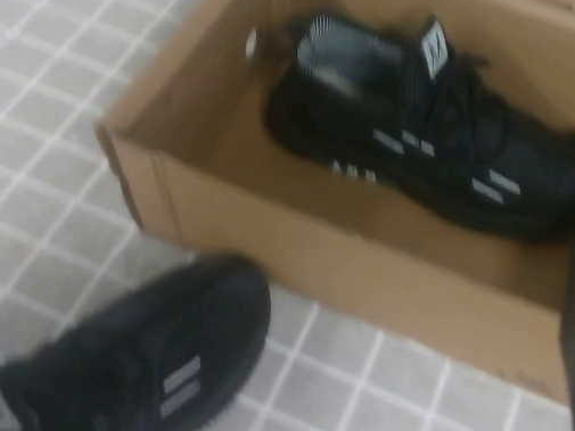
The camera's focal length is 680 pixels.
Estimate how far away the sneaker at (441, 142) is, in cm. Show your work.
Real span ≈ 11.3 cm
Edges: (417, 199), (478, 58)
Span in pixels = √((478 - 417)² + (199 - 58)²) = 154 px
Distance from the camera = focal length · real span / span in pixels = 680 · 11.3 / 154 = 49.9 cm
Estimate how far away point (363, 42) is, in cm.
49.3
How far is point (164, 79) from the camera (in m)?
0.42
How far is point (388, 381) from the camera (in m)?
0.45
